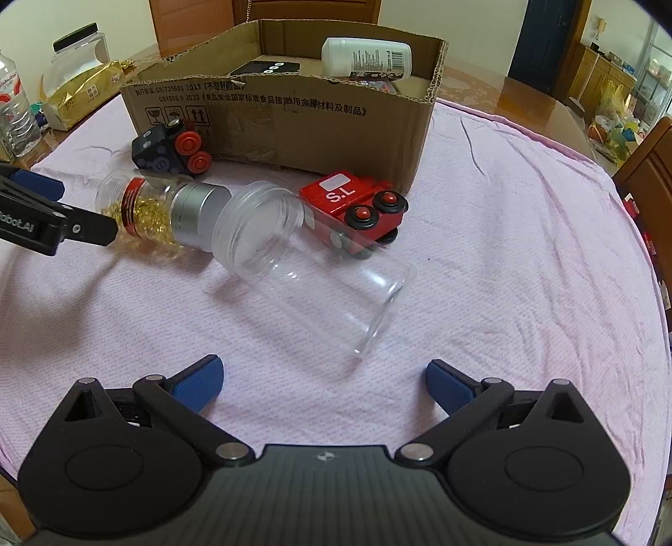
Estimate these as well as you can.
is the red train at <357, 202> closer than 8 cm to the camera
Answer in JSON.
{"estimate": false}
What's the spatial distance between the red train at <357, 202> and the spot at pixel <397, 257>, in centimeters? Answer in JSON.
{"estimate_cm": 4.1}
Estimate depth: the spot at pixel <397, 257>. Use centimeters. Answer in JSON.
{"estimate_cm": 18.3}
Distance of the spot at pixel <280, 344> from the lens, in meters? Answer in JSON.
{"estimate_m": 0.155}
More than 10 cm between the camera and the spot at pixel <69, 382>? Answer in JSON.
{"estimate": true}
